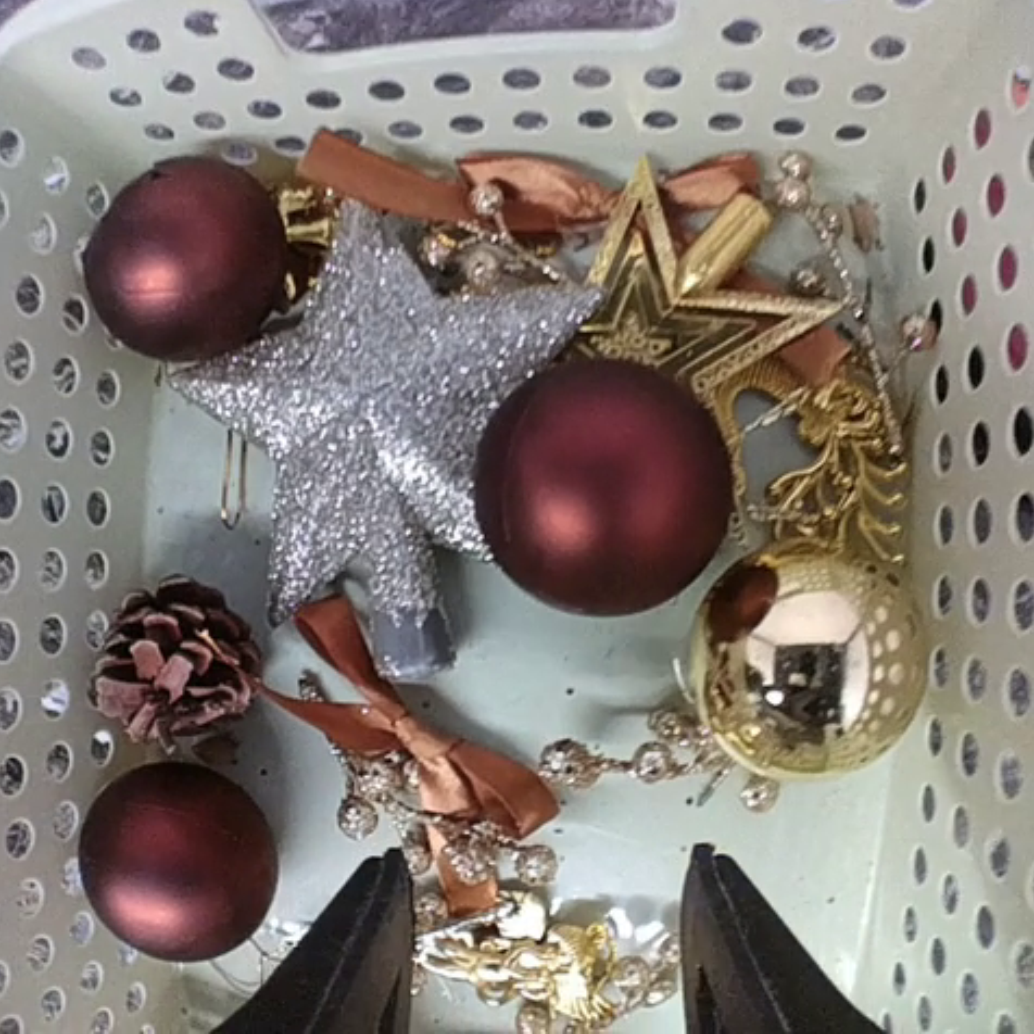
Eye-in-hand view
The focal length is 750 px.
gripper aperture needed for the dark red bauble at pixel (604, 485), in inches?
Approximately 1.8 inches
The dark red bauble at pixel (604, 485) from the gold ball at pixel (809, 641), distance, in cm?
Approximately 4.7 centimeters
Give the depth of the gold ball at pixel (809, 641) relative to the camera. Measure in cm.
Approximately 12.7 centimeters
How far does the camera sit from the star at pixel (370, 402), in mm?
Approximately 155 millimeters
